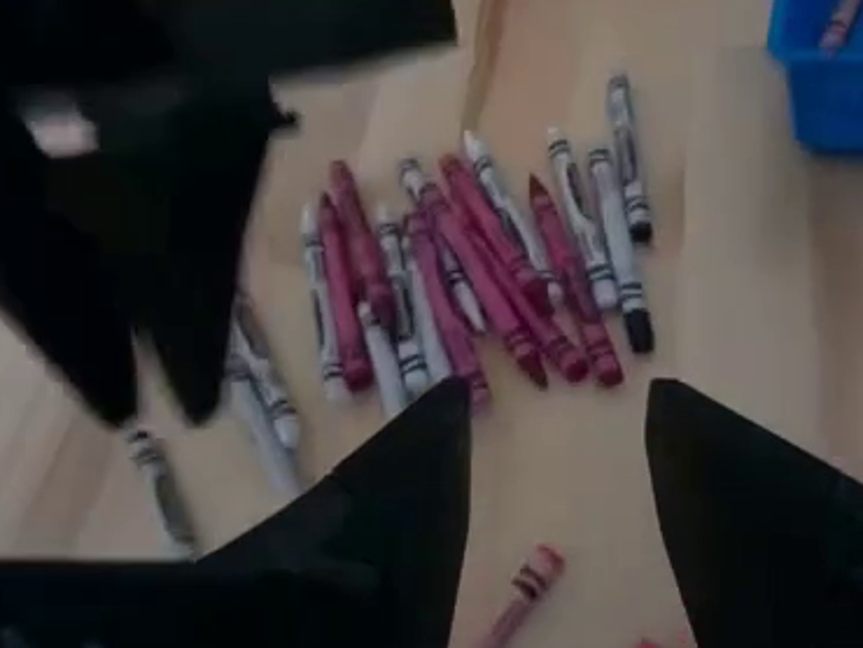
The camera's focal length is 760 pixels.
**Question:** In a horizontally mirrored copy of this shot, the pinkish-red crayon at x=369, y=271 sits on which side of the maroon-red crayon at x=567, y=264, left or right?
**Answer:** right

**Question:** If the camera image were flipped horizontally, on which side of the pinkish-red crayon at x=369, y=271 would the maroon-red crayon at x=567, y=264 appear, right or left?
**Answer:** left

